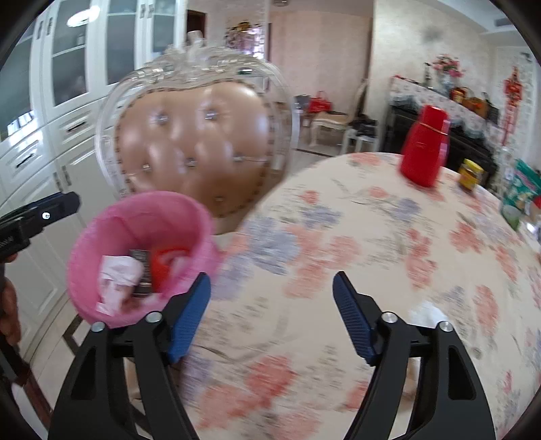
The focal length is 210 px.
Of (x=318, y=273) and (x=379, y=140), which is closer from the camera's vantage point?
(x=318, y=273)

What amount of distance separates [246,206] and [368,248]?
38.3cm

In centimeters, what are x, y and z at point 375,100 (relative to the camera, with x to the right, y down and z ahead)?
(124.6, -148.4, 196.3)

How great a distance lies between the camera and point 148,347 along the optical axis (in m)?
0.05

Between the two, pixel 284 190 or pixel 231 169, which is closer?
pixel 284 190

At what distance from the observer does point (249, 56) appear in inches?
15.57

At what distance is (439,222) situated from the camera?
36.1cm

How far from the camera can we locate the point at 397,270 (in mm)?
266

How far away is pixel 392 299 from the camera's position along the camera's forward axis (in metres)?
0.23

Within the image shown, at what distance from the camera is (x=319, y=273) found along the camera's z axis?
262 mm

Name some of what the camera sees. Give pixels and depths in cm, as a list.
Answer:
- floral table (372, 237): 31.8 cm

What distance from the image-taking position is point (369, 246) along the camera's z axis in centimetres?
30.2

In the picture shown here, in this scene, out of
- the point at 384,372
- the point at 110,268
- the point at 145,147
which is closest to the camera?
the point at 384,372

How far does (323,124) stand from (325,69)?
156.9 centimetres

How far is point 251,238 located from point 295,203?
11.7 cm

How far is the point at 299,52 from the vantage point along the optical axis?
2.84 m

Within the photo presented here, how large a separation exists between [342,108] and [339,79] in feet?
1.82

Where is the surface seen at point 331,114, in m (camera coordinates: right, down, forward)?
(0.860, -1.565, 2.615)
